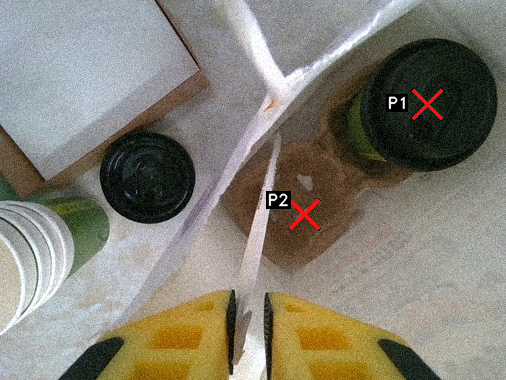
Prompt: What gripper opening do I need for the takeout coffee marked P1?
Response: Something like 86 millimeters.

